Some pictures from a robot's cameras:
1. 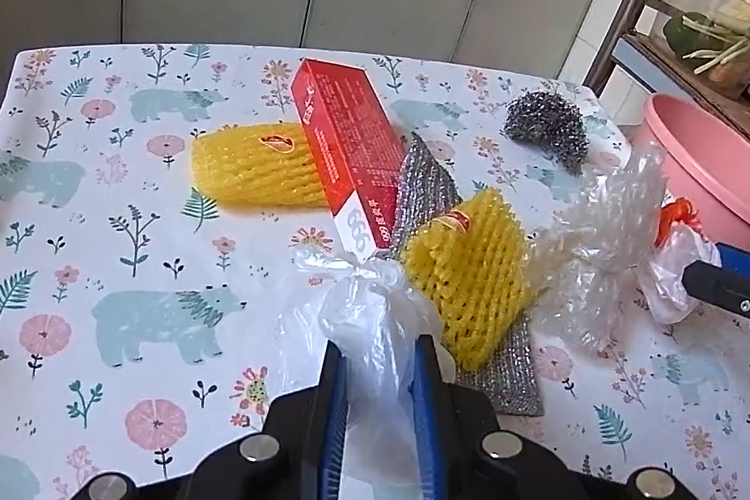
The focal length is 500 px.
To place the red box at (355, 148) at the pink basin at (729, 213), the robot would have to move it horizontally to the right in the image.
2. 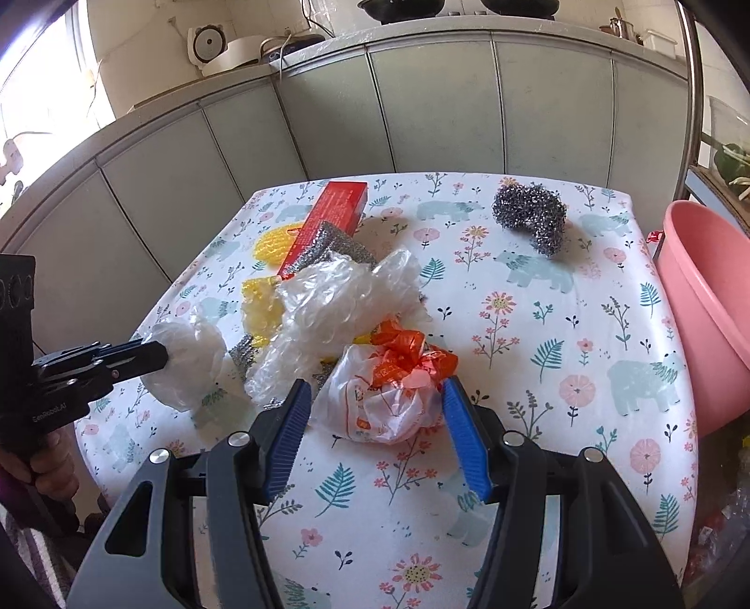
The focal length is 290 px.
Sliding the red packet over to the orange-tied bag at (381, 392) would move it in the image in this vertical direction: down.
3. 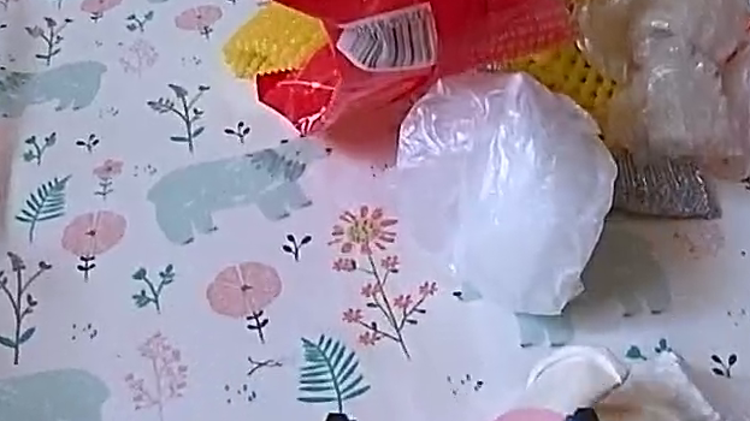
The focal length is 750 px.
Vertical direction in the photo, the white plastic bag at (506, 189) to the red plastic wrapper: up.
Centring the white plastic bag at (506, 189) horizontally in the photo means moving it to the left.
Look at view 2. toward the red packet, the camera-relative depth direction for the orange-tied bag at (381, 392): farther
